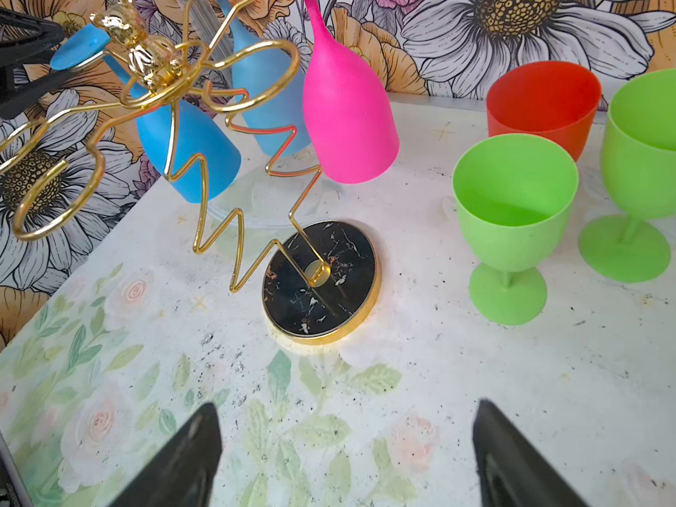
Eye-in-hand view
Tell me the sideways distance I'd have to cover to line up with the stem at <627, 234>. I need it in millimetres.
Answer: 283 to the right
how far ahead of the gripper tips is the stem at <627, 234> along its axis
I need it in millimetres.
Answer: 241
